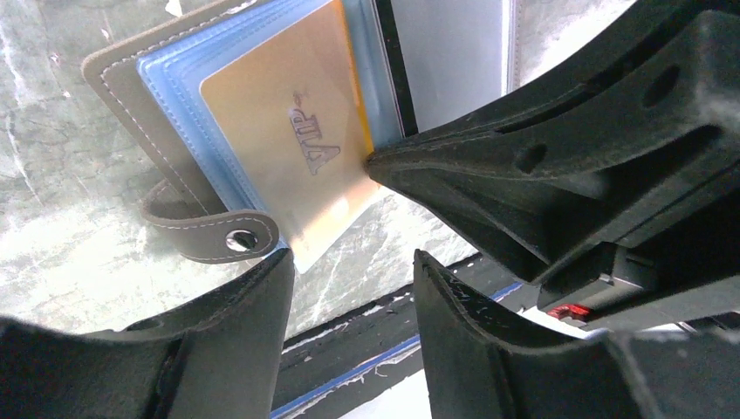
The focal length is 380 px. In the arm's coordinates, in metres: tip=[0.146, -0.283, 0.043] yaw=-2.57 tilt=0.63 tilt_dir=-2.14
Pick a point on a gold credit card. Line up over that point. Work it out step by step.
Gold credit card: pixel (284, 96)
Where the gripper would land: (331, 231)
Gap right in the picture ≈ -0.014 m
Gap up in the picture ≈ 0.062 m
Picture right, in the arm's axes = (cos(yaw), sin(yaw)) = (cos(-2.57), sin(-2.57)) = (-0.841, -0.541)
Picture up, in the arm's axes = (-sin(yaw), cos(yaw)) = (0.541, -0.841)
Move = gap right · picture right + gap up · picture up = -0.014 · (-0.841, -0.541) + 0.062 · (0.541, -0.841) = (0.045, -0.045) m
Goal = tip + move = (0.146, -0.283) + (0.045, -0.045) = (0.191, -0.328) m
Length of the move = √(0.045² + (-0.045)²) = 0.064 m
Already lined up (within 0.02 m)? 0.064 ≥ 0.02, so no
